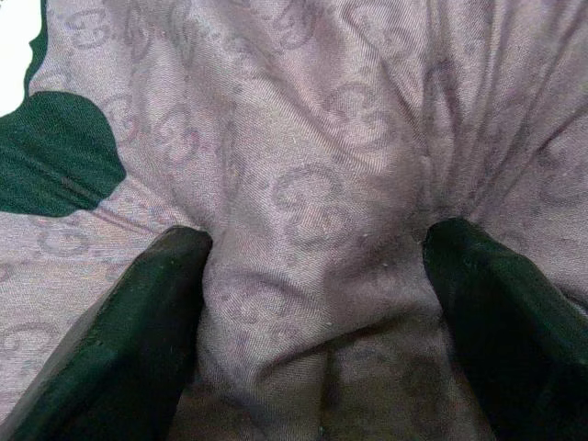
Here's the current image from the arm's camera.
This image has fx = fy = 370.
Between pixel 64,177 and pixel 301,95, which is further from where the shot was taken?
pixel 64,177
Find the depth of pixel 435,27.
8.4 cm
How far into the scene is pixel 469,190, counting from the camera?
9.7 cm
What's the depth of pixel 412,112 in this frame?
8.6 cm
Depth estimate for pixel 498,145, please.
9.4 cm
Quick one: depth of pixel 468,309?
8.1 cm
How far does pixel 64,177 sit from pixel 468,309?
10.7 cm
